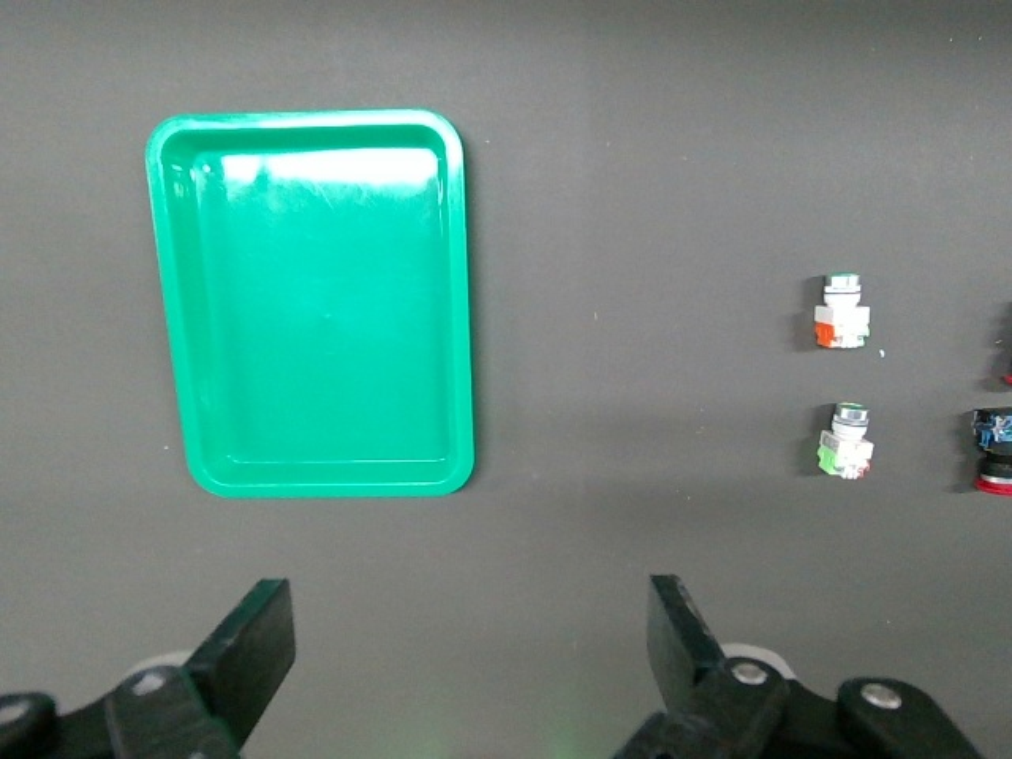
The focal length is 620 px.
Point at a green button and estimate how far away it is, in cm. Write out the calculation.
Location: (843, 312)
Edge pixels: (841, 274), (841, 348)
Apparent size = 348 - 274 = 74 px
True size ≈ 6.3 cm
Depth = focal length · true size / apparent size = 620 · 6.3 / 74 = 52.8 cm
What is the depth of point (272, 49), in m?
0.508
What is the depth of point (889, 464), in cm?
57.4
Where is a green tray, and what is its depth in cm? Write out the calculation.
Location: (315, 315)
Edge pixels: (303, 113), (318, 497)
Apparent size = √((318 - 303)² + (497 - 113)²) = 384 px
True size ≈ 33.4 cm
Depth = focal length · true size / apparent size = 620 · 33.4 / 384 = 53.9 cm
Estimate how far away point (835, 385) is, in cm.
55.9
